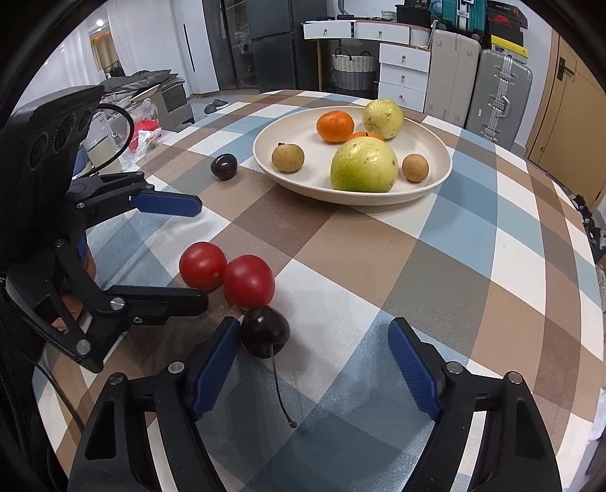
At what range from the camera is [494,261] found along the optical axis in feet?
0.515

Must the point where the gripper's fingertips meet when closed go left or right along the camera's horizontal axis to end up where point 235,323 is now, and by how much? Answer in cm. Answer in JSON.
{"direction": "left", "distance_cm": 4.1}

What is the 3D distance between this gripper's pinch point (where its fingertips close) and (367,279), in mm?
52

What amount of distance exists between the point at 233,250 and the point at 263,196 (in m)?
0.066

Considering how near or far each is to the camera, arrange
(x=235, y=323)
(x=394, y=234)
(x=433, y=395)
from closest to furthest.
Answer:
(x=433, y=395) → (x=235, y=323) → (x=394, y=234)

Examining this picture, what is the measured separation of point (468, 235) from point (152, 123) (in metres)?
0.994

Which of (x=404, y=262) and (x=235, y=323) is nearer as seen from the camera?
(x=235, y=323)

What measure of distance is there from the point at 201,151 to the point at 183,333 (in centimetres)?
27.8

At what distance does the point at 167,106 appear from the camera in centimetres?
130.5

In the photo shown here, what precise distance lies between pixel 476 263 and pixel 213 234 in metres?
0.225

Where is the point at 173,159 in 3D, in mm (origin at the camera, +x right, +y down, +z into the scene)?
(-222, -162, 293)

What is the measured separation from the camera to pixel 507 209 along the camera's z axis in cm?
19.4

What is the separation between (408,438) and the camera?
0.311 ft

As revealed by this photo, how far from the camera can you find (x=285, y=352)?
0.131 meters

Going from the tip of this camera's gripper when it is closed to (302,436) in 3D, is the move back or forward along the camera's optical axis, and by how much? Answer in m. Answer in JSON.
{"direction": "back", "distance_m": 0.028}

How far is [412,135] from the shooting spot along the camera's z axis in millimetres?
254

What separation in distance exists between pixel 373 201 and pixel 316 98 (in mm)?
383

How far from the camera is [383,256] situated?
167mm

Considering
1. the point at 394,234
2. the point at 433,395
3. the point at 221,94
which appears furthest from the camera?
the point at 221,94

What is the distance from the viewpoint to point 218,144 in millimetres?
299

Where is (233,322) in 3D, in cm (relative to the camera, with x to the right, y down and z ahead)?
(-4.1, 3.1, 11.1)

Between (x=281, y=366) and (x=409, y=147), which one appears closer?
(x=281, y=366)

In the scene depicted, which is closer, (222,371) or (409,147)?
(222,371)

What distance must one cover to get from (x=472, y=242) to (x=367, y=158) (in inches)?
4.62

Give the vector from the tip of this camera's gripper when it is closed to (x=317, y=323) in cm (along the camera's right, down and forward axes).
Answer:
(0.1, 0.2, 1.1)

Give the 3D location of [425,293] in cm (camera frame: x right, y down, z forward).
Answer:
(7.7, 2.2, 14.7)

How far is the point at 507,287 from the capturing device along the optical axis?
0.142 metres
